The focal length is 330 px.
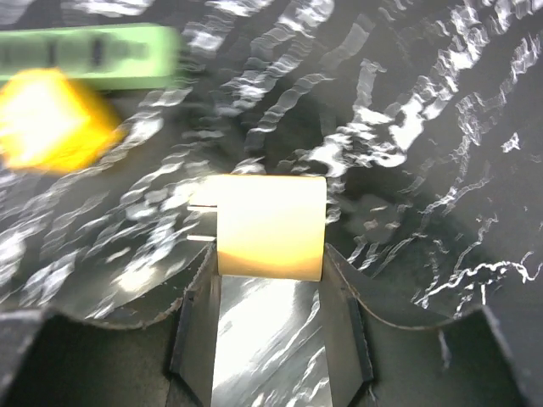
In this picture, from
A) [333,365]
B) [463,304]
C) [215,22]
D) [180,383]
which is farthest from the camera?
[215,22]

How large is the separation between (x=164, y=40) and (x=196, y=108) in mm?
64

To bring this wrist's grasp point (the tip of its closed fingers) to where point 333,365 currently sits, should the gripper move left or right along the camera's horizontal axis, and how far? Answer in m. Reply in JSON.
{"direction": "right", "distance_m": 0.021}

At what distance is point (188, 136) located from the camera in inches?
12.50

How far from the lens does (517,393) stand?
30 millimetres

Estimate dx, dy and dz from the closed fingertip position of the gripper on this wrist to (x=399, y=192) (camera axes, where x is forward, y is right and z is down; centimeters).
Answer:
(14.1, 11.1, -3.2)

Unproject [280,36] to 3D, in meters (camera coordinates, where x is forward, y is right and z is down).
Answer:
(0.308, 0.005, -0.159)

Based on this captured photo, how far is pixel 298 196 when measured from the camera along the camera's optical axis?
0.416ft

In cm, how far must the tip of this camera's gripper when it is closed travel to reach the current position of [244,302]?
17.4

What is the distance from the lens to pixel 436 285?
28.5 cm

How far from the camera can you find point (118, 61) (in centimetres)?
29.7

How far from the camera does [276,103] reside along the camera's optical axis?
1.007ft

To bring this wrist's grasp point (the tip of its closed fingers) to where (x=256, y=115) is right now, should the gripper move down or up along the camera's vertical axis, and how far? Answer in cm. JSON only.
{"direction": "up", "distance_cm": 10.4}

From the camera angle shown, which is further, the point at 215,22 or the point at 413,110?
the point at 215,22

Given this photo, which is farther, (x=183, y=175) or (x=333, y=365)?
(x=183, y=175)

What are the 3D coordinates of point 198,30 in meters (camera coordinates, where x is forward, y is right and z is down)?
(0.319, -0.073, -0.170)

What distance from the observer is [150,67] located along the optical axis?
0.962 feet

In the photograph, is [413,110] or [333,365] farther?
[413,110]

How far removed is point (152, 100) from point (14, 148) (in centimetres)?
12.2

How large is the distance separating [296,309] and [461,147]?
7.98 inches

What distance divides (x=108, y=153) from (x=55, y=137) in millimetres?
60

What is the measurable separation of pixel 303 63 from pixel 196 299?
27.0 cm

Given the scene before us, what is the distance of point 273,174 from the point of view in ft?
1.000

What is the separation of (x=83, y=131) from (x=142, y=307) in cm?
25.0

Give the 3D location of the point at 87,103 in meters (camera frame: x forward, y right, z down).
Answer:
(0.279, -0.159, -0.088)

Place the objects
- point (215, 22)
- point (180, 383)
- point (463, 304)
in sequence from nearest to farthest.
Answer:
point (180, 383) → point (463, 304) → point (215, 22)

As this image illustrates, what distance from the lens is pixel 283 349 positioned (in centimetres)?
30.1
